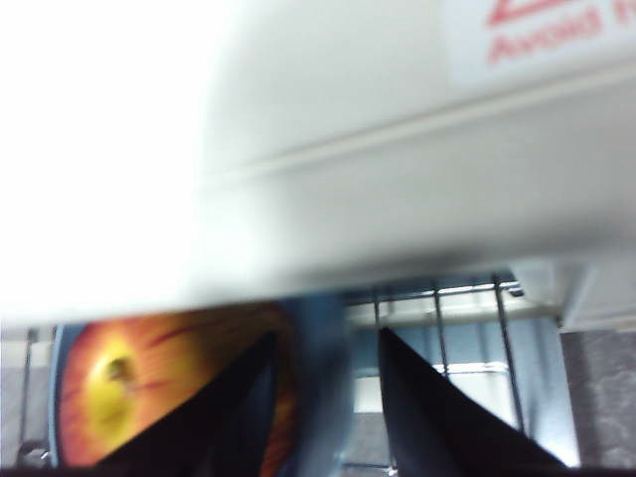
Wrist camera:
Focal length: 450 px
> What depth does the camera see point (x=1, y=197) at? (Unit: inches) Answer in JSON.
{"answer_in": 3.1}
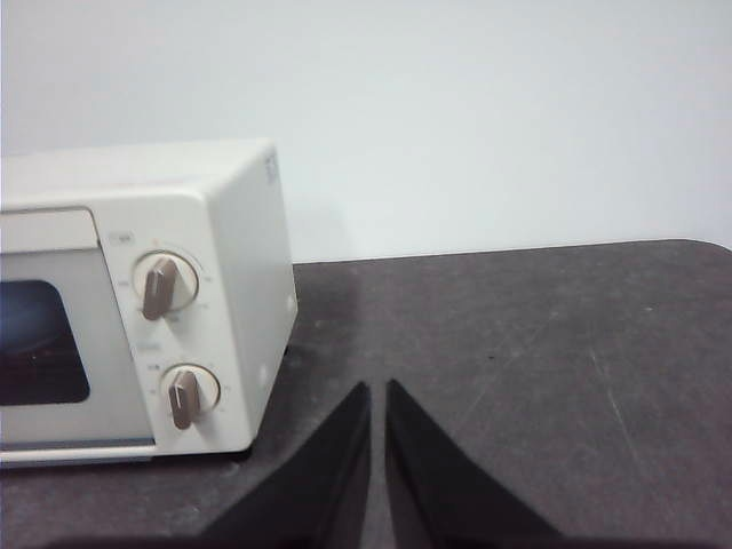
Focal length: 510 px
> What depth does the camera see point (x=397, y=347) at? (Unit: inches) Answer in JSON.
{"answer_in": 20.4}
